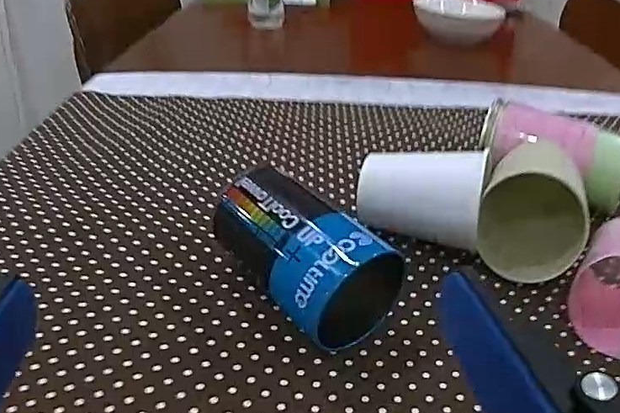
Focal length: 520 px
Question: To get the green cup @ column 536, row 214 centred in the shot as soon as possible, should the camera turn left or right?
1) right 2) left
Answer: 1)

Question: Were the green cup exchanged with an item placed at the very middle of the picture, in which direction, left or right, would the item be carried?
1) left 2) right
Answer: 2)

